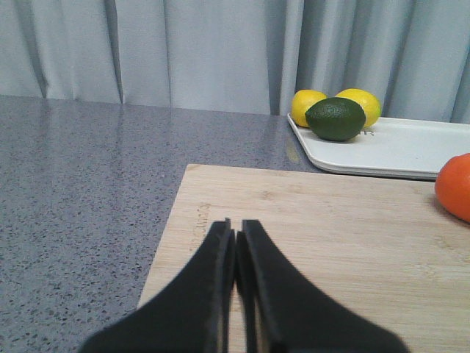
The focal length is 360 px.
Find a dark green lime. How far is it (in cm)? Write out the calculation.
Pixel: (335, 119)
Opposite edges: (306, 119), (365, 119)
Size in the image = 365 - 306 = 59 px
Real size: about 8.4 cm
Distance = focal length * real size / size in the image = 360 * 8.4 / 59 = 51.3 cm
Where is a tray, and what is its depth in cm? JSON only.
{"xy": [408, 148], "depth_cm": 54.1}
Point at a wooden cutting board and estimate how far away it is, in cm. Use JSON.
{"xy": [374, 240], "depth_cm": 27.5}
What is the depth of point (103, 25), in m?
0.610
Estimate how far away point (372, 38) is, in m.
0.671
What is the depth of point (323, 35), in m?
0.653
